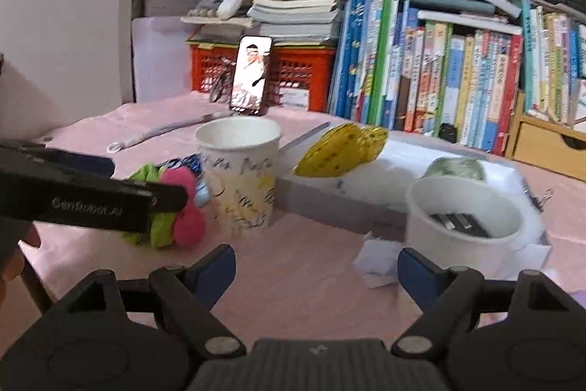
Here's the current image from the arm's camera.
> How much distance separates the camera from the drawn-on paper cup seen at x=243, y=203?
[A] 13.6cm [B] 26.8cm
B
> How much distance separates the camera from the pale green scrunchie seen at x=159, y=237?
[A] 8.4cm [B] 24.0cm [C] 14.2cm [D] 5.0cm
B
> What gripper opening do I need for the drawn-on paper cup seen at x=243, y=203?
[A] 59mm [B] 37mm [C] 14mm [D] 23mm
A
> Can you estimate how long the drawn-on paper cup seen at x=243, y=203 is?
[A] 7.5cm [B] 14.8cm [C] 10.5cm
C
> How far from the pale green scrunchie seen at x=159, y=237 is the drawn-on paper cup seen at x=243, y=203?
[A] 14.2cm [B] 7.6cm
B
